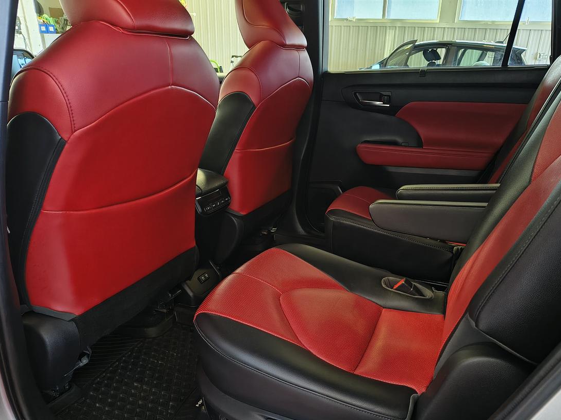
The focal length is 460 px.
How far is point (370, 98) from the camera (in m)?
1.942
